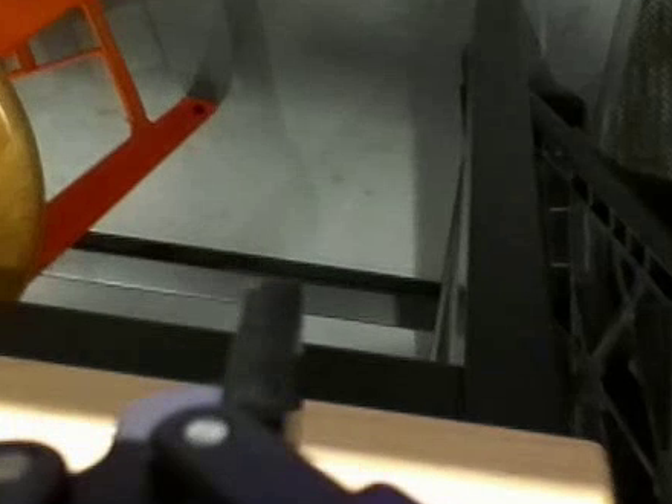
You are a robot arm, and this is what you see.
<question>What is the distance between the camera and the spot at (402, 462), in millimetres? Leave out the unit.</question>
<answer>465</answer>
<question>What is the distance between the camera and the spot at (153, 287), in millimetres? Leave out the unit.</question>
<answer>1197</answer>
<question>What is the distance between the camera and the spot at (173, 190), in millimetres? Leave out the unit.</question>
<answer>1515</answer>
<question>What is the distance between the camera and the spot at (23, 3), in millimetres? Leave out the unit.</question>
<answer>862</answer>
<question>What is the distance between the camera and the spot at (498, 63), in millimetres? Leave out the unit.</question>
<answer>1083</answer>
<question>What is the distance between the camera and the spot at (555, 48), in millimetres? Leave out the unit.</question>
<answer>1396</answer>
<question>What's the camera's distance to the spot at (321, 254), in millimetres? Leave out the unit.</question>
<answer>1537</answer>
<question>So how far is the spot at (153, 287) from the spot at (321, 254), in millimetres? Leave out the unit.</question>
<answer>383</answer>
